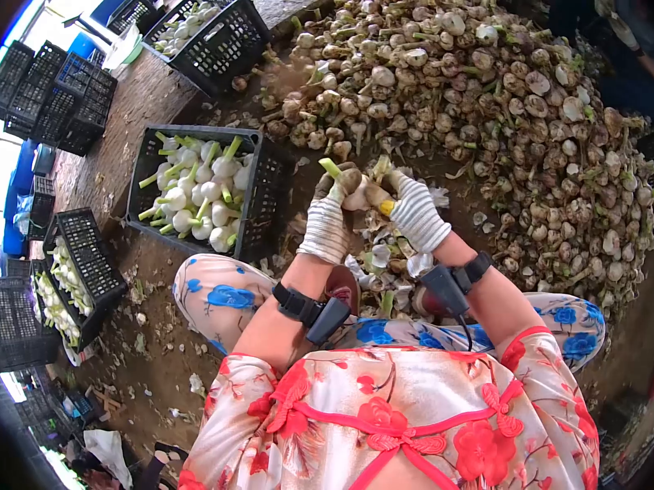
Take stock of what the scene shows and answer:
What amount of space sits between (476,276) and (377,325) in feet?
0.525

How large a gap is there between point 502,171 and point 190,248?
80.7cm

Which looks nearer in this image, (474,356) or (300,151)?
(474,356)

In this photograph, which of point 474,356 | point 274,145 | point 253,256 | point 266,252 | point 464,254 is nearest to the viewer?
point 474,356

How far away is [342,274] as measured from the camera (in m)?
0.628

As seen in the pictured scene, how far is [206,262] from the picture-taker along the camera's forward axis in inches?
13.88

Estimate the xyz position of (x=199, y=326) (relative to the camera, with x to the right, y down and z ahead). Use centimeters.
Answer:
(-19.6, 12.7, 33.7)

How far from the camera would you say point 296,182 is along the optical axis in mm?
694

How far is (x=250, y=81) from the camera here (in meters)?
0.675

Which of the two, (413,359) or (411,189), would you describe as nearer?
(413,359)

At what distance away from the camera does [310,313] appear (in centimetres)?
33.2

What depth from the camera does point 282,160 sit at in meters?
0.588

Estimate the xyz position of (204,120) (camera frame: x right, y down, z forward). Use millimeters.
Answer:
(-437, -434, 734)

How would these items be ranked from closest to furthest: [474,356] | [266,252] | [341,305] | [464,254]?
[474,356] → [464,254] → [341,305] → [266,252]

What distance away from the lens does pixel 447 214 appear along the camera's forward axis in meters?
0.612

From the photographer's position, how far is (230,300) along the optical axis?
34.1 cm

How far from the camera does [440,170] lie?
60.8 cm

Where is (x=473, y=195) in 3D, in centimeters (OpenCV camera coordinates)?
(39.5, -13.2, 59.0)

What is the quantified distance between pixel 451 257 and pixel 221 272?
32.1 cm

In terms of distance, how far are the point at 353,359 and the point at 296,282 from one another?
12.9 cm

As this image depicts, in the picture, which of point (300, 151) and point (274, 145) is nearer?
point (274, 145)

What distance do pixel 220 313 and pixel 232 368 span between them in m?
0.090

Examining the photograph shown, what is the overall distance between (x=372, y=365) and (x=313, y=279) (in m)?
0.143
